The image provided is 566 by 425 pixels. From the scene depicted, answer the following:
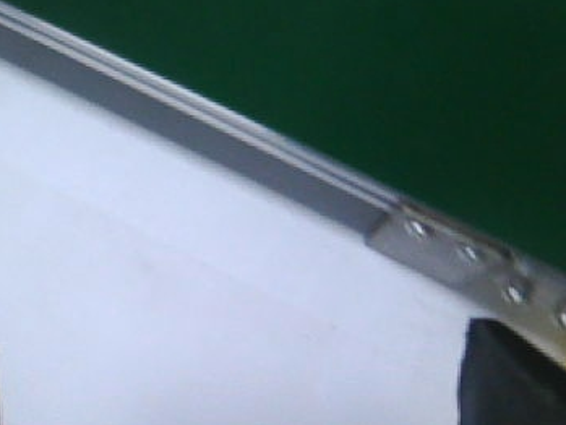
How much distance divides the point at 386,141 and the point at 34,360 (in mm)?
147

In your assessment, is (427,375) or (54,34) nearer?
(54,34)

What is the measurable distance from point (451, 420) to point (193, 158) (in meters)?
0.131

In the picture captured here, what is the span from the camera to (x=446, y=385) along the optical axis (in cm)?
29.0

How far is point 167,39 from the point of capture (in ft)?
0.771

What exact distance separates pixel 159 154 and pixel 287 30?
8.5cm

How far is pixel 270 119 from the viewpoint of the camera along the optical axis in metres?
0.233

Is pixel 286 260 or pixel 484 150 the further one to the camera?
pixel 286 260

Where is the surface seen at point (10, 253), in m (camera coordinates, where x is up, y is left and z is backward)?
(-0.015, 0.100, -0.288)

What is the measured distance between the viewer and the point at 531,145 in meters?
0.235

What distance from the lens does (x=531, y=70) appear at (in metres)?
0.240

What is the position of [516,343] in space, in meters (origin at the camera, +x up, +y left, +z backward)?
(-0.017, -0.031, -0.112)

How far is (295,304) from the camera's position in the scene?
0.292 m

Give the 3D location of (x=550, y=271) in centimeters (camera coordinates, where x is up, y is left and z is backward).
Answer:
(-1.6, -7.3, -22.8)

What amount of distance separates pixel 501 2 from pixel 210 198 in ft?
0.400

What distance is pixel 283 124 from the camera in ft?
0.764

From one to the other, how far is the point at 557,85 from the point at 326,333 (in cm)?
11.5

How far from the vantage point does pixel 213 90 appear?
0.233 m

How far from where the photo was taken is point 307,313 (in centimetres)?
29.2

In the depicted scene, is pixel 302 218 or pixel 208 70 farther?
pixel 302 218

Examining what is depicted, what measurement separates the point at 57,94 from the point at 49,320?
0.282ft
